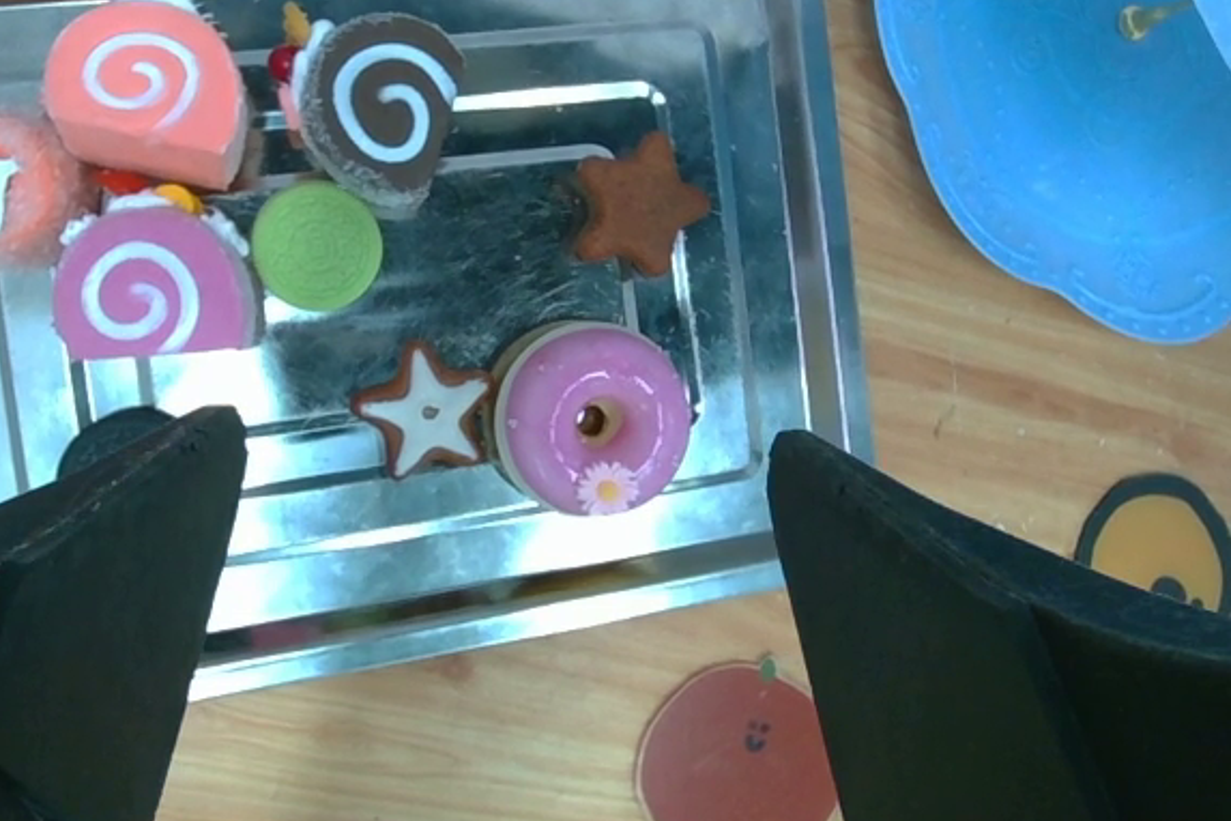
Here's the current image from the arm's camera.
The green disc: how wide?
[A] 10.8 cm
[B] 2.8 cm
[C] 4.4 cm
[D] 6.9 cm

[C] 4.4 cm

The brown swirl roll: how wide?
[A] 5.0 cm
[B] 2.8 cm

[A] 5.0 cm

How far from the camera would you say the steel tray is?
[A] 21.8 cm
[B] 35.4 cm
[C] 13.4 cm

[B] 35.4 cm

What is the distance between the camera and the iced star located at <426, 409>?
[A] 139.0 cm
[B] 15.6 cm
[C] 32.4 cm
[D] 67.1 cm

[C] 32.4 cm

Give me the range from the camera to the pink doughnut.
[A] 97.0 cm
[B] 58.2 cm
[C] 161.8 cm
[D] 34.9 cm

[D] 34.9 cm

